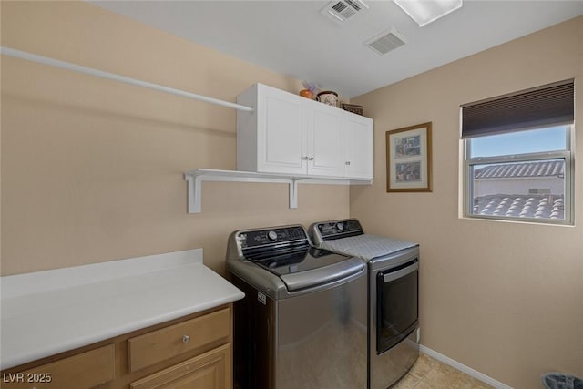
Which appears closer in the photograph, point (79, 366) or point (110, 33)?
point (79, 366)

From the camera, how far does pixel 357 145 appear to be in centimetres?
229

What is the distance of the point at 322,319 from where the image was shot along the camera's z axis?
1.36m

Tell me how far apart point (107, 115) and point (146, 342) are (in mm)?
1247

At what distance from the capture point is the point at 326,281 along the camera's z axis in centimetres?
137

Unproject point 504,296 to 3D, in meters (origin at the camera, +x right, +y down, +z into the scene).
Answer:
(1.50, 0.72, 1.71)

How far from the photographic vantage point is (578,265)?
4.72 ft

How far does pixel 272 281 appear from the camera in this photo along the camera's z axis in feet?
4.12

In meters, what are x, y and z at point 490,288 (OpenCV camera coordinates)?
(1.46, 0.69, 1.77)

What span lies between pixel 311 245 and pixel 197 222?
3.02 feet

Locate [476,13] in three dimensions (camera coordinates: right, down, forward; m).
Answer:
(1.09, -1.06, 1.42)

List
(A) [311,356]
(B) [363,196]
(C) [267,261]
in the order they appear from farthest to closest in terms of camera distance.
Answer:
(B) [363,196] > (C) [267,261] > (A) [311,356]

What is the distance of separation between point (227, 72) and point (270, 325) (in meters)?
1.77

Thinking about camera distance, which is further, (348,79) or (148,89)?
(348,79)

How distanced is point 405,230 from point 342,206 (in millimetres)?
684

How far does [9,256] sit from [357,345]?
1940 millimetres

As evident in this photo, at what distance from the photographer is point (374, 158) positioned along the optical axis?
98.0 inches

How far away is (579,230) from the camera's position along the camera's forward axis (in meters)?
1.44

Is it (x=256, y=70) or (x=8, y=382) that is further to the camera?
(x=256, y=70)

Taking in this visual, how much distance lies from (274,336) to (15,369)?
93 cm

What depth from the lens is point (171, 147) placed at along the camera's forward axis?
1618 millimetres

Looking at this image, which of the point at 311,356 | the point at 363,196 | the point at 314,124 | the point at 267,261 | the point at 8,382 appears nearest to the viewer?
the point at 8,382

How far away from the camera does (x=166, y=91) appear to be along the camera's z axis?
4.33ft
